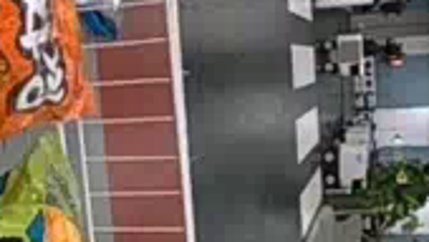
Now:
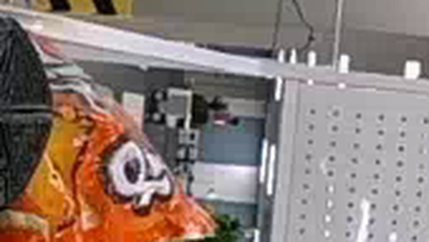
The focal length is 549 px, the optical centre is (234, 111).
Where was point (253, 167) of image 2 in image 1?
out of view
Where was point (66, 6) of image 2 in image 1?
out of view
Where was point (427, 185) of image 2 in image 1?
out of view
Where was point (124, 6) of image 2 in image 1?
out of view
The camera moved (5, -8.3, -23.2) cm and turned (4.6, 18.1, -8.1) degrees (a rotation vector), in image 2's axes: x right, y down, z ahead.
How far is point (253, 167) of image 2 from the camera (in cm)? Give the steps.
In image 1: out of view, so can't triangulate
Depth ≈ 1317.6 cm
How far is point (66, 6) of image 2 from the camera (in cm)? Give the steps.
In image 1: out of view, so can't triangulate
Depth ≈ 223.6 cm
